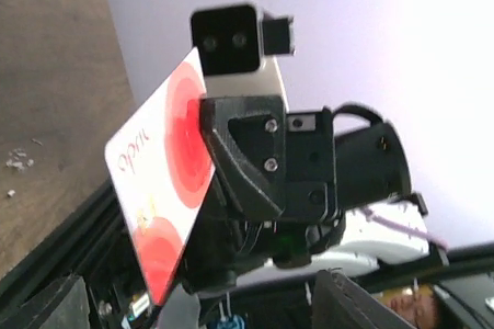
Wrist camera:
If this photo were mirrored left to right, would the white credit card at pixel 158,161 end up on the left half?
no
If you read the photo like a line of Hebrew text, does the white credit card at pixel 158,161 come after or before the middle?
after
